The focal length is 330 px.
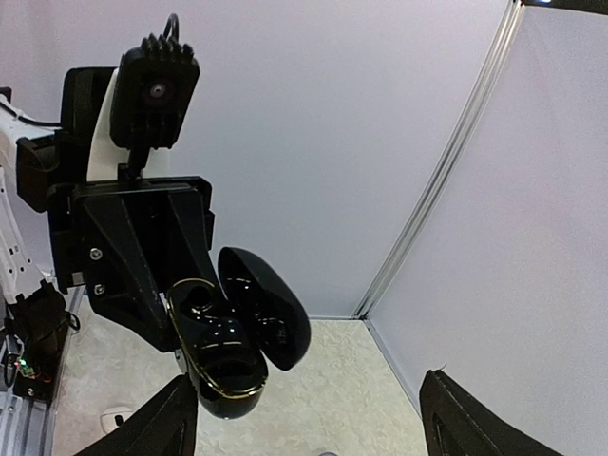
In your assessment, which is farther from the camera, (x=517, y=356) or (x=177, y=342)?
(x=517, y=356)

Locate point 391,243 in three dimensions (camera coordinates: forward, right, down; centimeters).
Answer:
(81.9, 22.4, 4.3)

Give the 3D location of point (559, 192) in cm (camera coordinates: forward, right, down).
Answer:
(46.9, 46.8, -6.4)

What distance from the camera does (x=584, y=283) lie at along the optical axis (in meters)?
0.399

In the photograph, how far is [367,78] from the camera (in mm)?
568

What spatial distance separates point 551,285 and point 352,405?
0.451 meters

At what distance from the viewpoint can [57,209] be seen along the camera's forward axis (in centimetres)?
13.7

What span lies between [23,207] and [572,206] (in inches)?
41.24

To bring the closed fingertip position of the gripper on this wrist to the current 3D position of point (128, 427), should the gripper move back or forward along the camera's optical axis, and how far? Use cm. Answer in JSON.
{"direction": "back", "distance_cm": 3.4}

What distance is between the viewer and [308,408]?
55.1 centimetres

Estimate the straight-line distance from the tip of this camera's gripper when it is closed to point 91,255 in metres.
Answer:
0.119

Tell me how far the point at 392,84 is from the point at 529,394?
654 millimetres

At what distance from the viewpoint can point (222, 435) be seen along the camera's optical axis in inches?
17.29

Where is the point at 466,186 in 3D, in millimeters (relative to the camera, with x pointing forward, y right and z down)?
(673, 368, -92)

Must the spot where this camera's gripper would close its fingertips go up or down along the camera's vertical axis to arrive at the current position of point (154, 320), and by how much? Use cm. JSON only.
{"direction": "up", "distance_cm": 1.8}

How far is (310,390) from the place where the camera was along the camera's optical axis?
0.591 metres

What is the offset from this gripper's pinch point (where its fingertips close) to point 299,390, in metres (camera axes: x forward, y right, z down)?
(0.489, -0.012, 0.270)

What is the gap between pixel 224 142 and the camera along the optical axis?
55.5cm

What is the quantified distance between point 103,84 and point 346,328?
30.14 inches

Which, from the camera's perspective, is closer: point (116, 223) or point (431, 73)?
point (116, 223)

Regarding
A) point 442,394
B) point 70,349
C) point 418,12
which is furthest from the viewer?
point 418,12

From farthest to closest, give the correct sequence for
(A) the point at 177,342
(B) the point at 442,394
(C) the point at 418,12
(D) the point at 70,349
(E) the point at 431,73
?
(E) the point at 431,73 → (C) the point at 418,12 → (D) the point at 70,349 → (A) the point at 177,342 → (B) the point at 442,394

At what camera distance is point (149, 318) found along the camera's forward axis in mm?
110

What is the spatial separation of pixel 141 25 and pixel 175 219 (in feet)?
1.470

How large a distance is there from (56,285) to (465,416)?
2.424ft

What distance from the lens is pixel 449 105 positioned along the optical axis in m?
0.654

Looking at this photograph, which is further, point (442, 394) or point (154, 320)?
point (154, 320)
